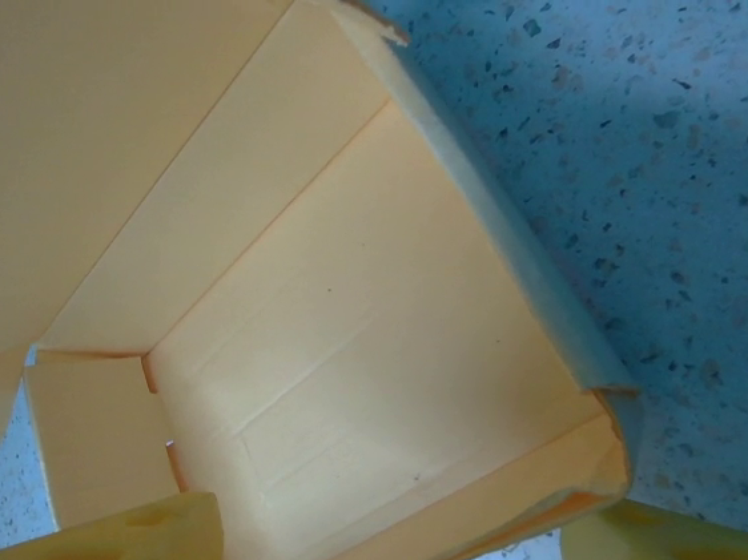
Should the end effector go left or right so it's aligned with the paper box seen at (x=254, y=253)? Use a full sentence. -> Relative to the end effector, the paper box seen at (x=254, y=253) falls on the left.
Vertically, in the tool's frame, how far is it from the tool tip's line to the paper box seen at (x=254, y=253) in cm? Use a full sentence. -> Measured in the wrist cam image, the paper box seen at (x=254, y=253)'s vertical distance from the end effector's aim line is 2cm up.
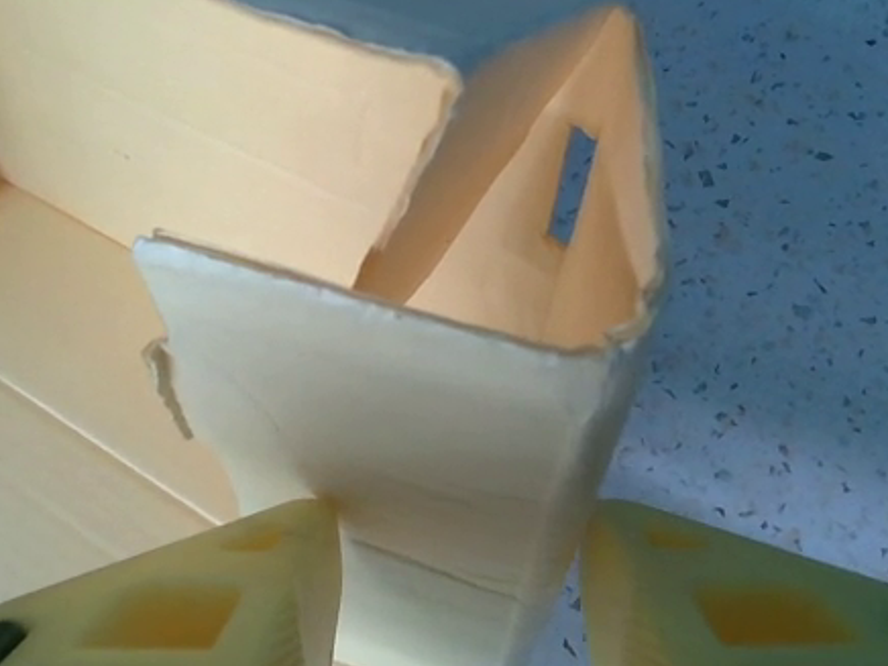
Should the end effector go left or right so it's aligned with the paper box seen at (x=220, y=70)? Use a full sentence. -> Relative to the end effector, the paper box falls on the left.
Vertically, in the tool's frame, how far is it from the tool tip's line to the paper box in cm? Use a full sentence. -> Measured in the wrist cam image, the paper box's vertical distance from the end effector's aim line is 4cm up.
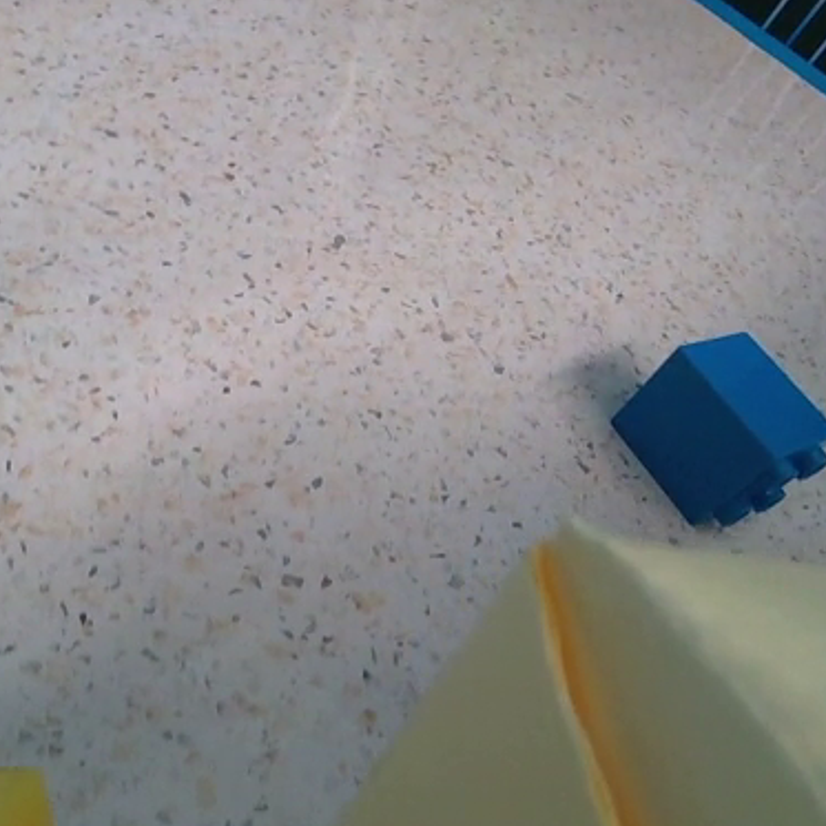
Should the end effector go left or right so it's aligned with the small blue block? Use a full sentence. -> Relative to the end effector, the small blue block falls on the right.
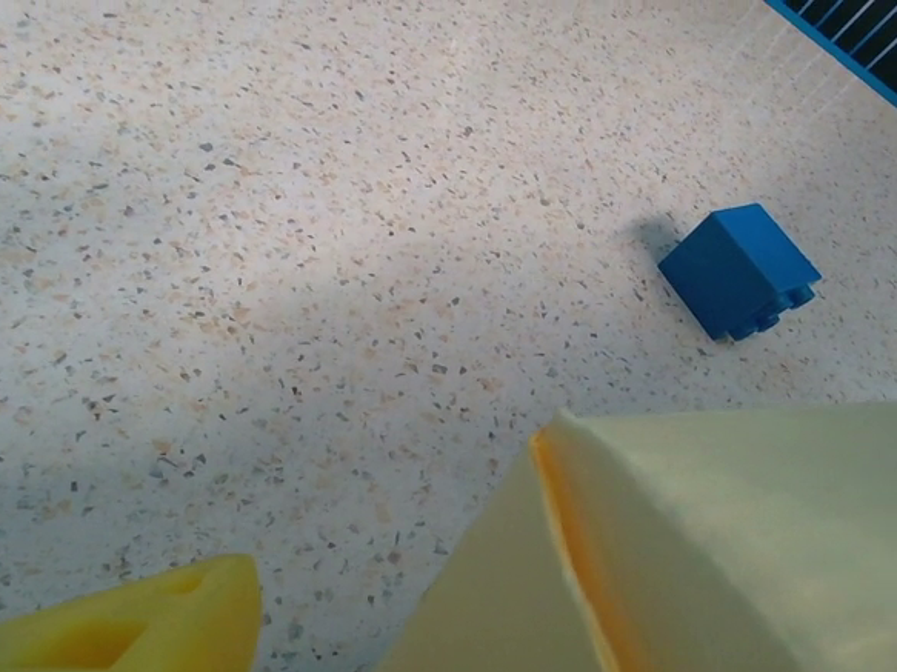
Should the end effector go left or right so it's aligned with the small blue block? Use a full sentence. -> Relative to the end effector, the small blue block falls on the right.
